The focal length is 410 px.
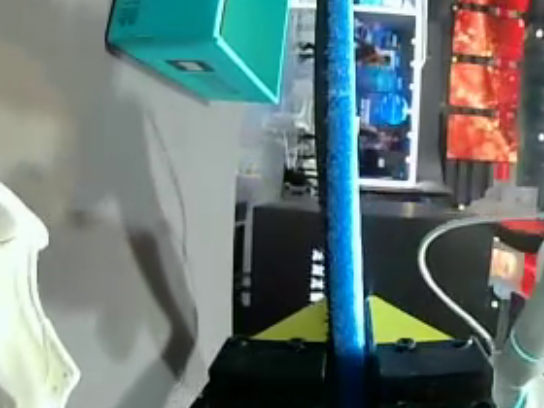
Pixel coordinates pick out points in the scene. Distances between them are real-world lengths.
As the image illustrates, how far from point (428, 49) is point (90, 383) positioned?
7.399m

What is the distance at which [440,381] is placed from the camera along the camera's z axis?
0.067m

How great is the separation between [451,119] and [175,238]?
7.009 metres

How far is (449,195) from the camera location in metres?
6.818

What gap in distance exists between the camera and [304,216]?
253.0 cm

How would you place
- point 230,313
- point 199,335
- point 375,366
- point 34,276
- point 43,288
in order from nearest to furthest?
point 375,366
point 34,276
point 43,288
point 199,335
point 230,313

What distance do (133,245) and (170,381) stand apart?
28.0cm

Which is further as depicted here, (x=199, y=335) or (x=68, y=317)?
(x=199, y=335)

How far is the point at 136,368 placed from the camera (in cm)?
56.0

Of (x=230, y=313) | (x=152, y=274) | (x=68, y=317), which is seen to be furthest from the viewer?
(x=230, y=313)

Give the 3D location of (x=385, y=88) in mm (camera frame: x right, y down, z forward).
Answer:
(1953, -2018, 6785)

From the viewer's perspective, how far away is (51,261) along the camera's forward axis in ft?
1.256

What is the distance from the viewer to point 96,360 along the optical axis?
1.505 feet

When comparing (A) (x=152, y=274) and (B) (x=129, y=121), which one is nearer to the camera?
(B) (x=129, y=121)

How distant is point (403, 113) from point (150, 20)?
6.967 metres

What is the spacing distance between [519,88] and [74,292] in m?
7.785

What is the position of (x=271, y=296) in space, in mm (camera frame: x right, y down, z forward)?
(-23, 613, 2708)

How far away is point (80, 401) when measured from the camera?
0.413 metres

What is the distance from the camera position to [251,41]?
75.0 centimetres

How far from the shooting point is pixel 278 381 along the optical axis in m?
0.078

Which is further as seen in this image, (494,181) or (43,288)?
(494,181)

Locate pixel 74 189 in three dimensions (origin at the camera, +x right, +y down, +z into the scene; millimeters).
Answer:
(-220, -9, 419)

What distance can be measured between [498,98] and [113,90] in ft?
24.655
